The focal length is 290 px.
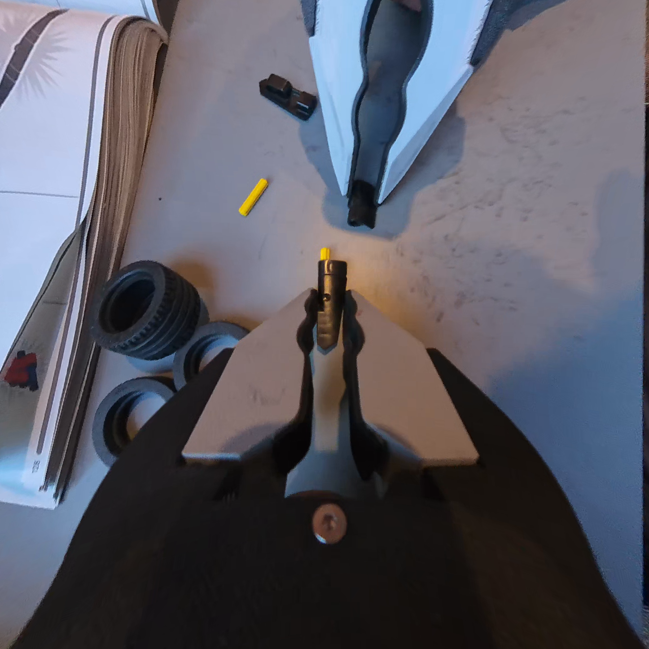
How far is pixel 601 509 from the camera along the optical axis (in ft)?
0.44

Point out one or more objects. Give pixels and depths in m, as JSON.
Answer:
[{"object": "loose yellow axle", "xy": [253, 197], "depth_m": 0.160}, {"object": "grey table", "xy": [511, 273], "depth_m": 0.152}, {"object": "small black brick", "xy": [288, 95], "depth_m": 0.168}, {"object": "open instruction booklet", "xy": [42, 161], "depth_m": 0.145}]

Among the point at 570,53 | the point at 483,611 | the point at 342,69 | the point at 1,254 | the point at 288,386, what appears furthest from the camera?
the point at 570,53

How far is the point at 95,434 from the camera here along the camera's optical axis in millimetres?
136

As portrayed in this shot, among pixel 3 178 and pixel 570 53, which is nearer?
pixel 3 178

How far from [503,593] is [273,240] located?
157mm

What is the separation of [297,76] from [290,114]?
27 mm

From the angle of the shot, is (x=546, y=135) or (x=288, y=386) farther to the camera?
(x=546, y=135)

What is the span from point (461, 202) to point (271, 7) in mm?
176

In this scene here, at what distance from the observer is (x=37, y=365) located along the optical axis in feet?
0.46

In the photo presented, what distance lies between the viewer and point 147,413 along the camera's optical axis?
0.15m

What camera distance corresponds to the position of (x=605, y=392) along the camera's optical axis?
0.462 ft

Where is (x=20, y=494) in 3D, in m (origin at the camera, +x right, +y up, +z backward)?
(-0.142, -0.079, -0.142)

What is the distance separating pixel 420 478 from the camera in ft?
0.20

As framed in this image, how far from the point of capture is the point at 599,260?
5.93 inches

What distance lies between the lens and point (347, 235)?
160 millimetres

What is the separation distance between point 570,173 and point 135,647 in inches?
9.41

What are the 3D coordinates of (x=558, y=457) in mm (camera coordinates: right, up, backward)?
(113, -64, -138)
